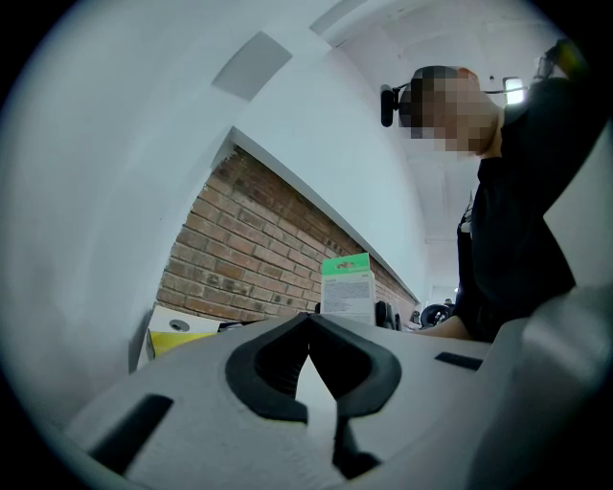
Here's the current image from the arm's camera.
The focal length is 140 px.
1. What's the camera depth reading for the package located at column 347, row 284?
17.2 centimeters
2. What is the direct line distance between the spot at column 175, row 297 and the package located at column 347, row 284?
60.5 centimeters
3. depth from camera for the spot at column 428, row 236
300.6 centimeters
4. How far is the spot at column 428, row 236 to the spot at column 442, row 236?
33.6 centimeters
